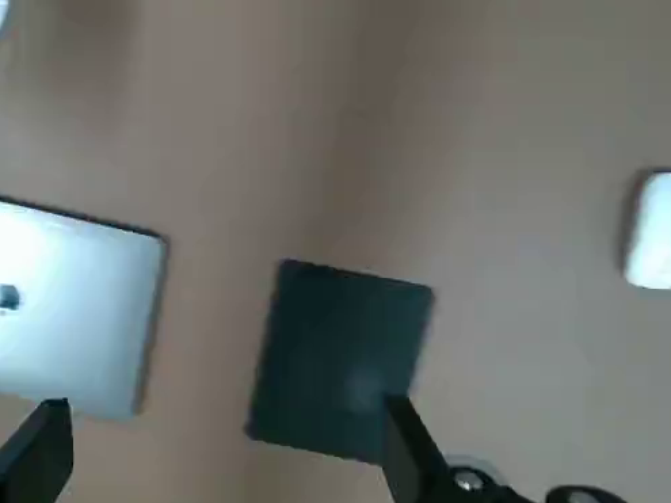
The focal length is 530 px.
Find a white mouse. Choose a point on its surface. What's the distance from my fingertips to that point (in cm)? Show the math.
Where the fingertips would meet: pixel (230, 399), depth ≈ 15.6 cm
White mouse: pixel (659, 247), depth ≈ 49.2 cm
Ahead = object depth - fingertip depth = 49.2 - 15.6 = 33.6 cm
Right of the fingertips ≈ 38.7 cm
Down from the fingertips ≈ -2.4 cm
Distance = sqrt(ahead^2 + right^2 + down^2) = sqrt(33.6^2 + 38.7^2 + (-2.4)^2) = 51.3 cm
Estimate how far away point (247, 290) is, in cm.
54.7
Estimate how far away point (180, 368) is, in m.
0.57
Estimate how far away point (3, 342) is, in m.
0.58
